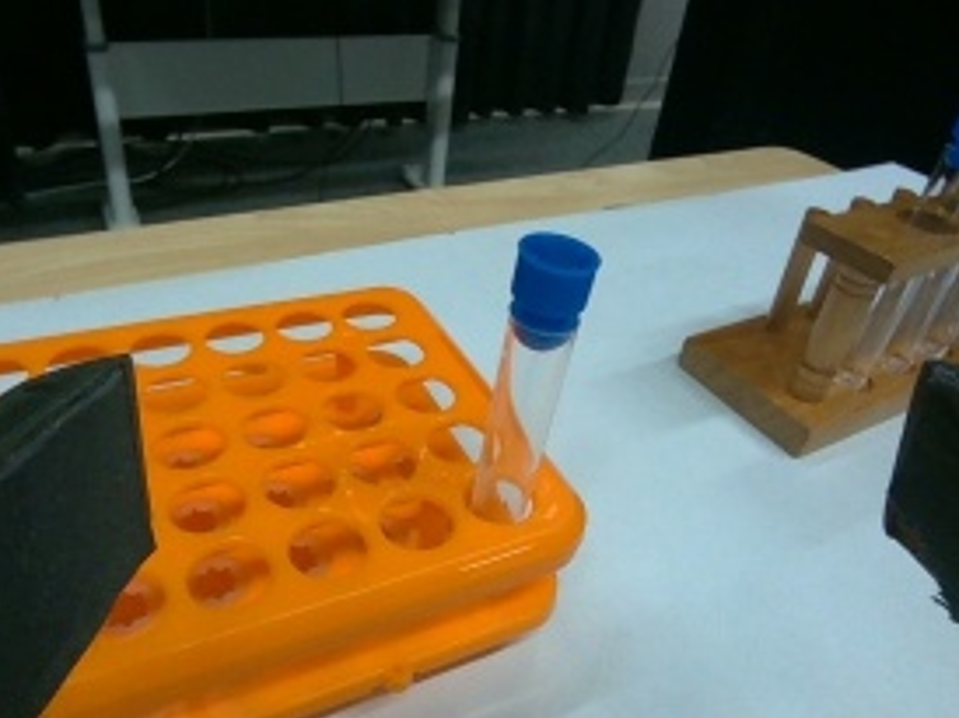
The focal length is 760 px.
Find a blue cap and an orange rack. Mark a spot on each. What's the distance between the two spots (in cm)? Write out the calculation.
Blue cap: at (554, 260), depth ≈ 14.7 cm
Orange rack: at (327, 583), depth ≈ 16.7 cm
Offset in the image plane ≈ 8.3 cm
Depth offset = 16.7 − 14.7 = 2.0 cm
Straight-line distance = √(offset in the image plane² + depth offset²) = √(8.3² + 2.0²) = 8.5 cm
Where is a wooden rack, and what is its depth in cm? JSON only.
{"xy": [768, 362], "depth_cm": 31.8}
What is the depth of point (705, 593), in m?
0.23
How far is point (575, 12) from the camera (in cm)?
241.0
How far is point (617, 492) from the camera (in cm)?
26.8
